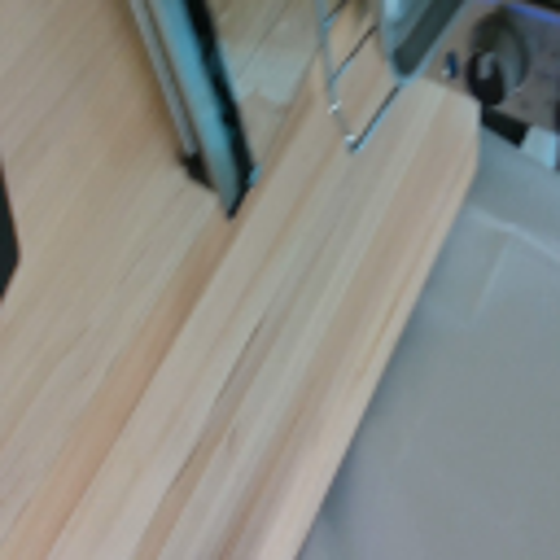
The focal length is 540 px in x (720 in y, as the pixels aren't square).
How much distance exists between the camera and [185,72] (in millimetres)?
274

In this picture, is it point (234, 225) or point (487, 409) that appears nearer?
point (234, 225)

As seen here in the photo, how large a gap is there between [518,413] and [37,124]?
697mm

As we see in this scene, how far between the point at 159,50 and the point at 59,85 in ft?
0.166

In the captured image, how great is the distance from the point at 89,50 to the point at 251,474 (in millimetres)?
339

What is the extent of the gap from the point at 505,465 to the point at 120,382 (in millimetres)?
579

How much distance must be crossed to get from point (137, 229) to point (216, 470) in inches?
8.04

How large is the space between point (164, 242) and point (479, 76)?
0.719ft

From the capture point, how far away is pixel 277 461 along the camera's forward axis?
1.798 ft

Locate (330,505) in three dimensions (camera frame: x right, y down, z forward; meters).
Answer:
(0.068, 0.233, 0.745)

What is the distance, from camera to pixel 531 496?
28.01 inches

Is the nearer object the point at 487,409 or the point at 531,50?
the point at 531,50

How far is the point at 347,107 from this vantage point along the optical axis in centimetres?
47.1

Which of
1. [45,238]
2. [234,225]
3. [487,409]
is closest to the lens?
[45,238]

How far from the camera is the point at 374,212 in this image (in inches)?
22.72

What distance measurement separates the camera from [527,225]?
2.854ft

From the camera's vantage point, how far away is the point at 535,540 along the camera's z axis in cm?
69.1

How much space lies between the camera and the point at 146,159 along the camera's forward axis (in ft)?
1.002

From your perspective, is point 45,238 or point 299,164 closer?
point 45,238

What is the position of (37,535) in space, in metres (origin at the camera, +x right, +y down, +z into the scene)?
(-0.141, 0.112, 0.316)

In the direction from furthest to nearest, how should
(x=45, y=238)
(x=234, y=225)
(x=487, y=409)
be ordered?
(x=487, y=409)
(x=234, y=225)
(x=45, y=238)

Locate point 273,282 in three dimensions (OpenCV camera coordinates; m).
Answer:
(-0.006, 0.002, 0.452)

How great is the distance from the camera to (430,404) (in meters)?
0.779
